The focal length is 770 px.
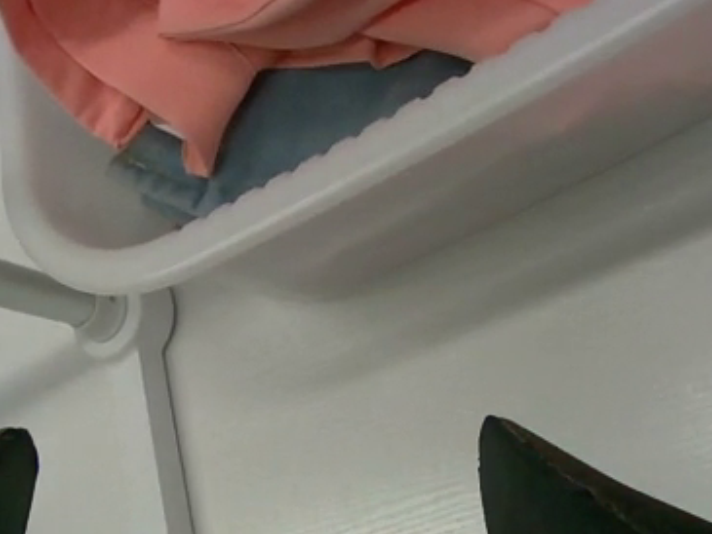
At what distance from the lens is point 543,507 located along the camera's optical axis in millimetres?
112

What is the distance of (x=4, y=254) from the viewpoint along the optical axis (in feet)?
1.74

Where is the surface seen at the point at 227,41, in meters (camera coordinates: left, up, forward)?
(0.047, 0.081, 0.284)

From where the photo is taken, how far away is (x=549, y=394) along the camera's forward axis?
1.094 feet

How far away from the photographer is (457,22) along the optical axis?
0.921 feet

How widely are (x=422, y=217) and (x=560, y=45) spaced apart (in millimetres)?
116

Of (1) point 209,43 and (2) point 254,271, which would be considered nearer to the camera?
(1) point 209,43

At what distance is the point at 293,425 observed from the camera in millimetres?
385

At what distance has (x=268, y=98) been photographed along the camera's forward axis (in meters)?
0.32

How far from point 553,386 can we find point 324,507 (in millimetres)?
122

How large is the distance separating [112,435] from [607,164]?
0.30 metres

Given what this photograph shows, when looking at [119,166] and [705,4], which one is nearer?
[705,4]

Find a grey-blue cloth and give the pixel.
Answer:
(297, 112)

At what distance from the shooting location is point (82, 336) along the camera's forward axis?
426 millimetres

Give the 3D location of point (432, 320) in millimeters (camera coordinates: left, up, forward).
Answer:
(-35, -26, 368)

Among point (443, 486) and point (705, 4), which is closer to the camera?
point (705, 4)

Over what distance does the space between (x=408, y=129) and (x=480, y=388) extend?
0.518ft

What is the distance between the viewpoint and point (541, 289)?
348 millimetres
